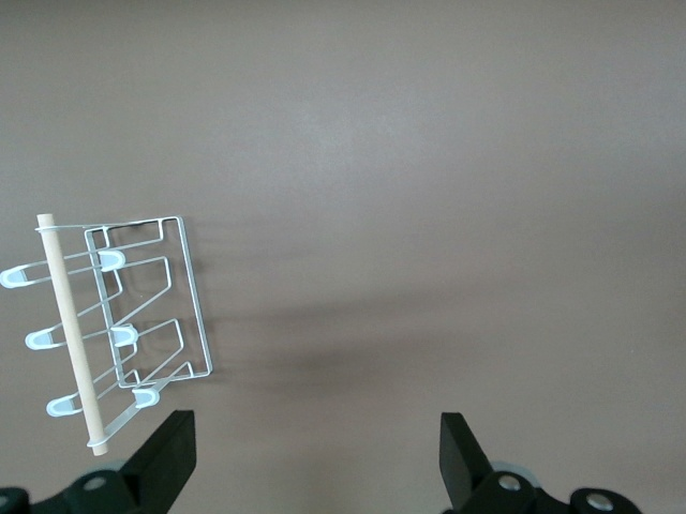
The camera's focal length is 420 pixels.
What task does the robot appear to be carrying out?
Approaching a wire rack
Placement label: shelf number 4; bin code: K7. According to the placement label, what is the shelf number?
The shelf number is 4.
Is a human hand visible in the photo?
No, none is visible.
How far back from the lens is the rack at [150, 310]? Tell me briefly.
Somewhere near 57.5 cm.
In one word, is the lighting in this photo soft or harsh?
Soft
